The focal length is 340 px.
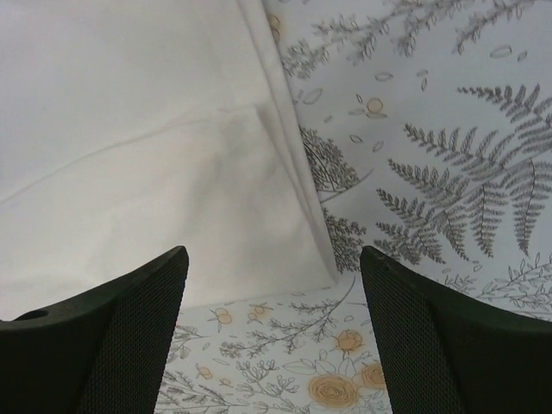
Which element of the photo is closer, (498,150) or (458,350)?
(458,350)

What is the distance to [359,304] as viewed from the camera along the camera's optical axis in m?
0.225

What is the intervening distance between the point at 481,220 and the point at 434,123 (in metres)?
0.062

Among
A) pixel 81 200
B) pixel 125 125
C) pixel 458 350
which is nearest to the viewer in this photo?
pixel 458 350

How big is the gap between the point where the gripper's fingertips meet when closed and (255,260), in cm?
7.9

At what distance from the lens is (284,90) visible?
17.7 centimetres

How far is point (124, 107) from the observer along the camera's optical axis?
0.199m

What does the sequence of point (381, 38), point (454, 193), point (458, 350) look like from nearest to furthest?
point (458, 350)
point (381, 38)
point (454, 193)

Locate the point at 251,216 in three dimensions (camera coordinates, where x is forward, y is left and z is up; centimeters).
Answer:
(21.3, 1.6, -0.3)

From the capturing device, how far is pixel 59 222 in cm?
24.7

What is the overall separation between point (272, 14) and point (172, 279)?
0.434 ft

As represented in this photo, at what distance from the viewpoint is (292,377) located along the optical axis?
0.872 feet

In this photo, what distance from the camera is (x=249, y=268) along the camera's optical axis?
0.230 meters

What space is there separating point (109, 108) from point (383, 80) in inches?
6.19

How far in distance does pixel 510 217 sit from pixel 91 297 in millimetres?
200

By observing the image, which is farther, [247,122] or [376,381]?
[376,381]

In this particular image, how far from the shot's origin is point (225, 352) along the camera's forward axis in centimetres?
26.9

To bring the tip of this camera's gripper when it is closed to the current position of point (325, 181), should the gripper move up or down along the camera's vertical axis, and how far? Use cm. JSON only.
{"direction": "up", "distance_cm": 3.6}

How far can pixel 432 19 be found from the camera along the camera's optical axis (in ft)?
0.498

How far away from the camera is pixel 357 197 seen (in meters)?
0.194

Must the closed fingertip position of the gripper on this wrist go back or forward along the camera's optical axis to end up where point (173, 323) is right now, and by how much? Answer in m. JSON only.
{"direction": "back", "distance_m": 0.022}

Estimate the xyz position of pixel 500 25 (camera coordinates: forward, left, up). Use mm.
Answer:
(148, -99, 82)

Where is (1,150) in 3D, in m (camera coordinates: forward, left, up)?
(0.230, 0.189, 0.041)

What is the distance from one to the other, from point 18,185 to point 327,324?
9.50 inches

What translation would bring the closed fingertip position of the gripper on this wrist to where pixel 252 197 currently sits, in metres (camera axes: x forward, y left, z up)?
(0.058, 0.013, 0.027)

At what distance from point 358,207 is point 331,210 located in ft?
0.051
